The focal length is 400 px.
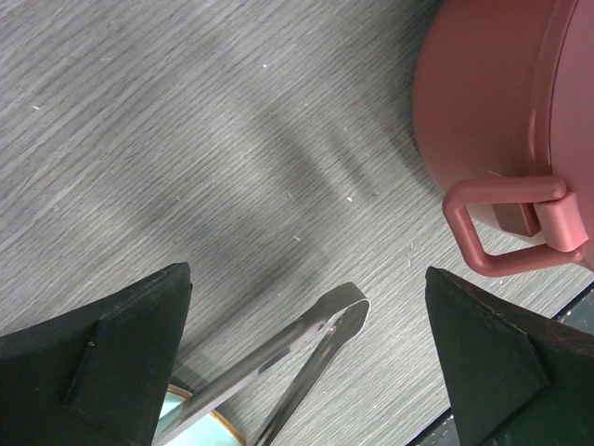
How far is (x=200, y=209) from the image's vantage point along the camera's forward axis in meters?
0.195

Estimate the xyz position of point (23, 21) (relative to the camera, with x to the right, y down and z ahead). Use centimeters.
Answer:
(-10.6, -7.8, 15.9)

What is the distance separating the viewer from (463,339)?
0.110 meters

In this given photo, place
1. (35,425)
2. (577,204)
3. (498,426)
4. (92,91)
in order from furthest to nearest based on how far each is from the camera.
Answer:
(92,91) > (577,204) > (498,426) > (35,425)

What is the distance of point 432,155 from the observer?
18.8 cm

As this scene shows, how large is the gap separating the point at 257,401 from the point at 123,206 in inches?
5.25

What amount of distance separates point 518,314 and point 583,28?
7.7cm

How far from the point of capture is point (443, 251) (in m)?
0.238

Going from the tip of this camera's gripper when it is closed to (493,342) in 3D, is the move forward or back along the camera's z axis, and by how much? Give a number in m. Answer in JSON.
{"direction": "back", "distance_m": 0.057}

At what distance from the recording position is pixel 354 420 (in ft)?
0.842

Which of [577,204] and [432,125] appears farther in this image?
[432,125]

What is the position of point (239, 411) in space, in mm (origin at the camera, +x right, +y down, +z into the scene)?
(-33, 109, 231)

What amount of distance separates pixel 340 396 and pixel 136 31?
22.4 centimetres

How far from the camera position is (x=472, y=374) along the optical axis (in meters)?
0.105

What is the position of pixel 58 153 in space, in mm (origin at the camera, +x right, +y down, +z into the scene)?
(-102, -29, 174)

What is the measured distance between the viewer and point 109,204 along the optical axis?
7.27 inches

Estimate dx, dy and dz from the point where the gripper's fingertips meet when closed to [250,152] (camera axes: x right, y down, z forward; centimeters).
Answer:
(-2.6, -5.2, 4.5)

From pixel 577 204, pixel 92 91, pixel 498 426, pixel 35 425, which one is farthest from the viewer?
pixel 92 91

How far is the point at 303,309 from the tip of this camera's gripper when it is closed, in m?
0.081

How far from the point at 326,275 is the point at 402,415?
0.123 metres

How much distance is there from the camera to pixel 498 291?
0.849ft

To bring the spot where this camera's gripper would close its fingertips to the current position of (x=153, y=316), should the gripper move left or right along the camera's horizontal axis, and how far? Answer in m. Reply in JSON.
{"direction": "left", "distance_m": 0.045}

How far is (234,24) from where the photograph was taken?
0.581ft

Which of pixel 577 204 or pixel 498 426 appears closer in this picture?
pixel 498 426

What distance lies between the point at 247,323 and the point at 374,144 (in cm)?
11.7

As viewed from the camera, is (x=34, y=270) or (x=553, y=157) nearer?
(x=553, y=157)

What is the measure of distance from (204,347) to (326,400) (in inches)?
3.38
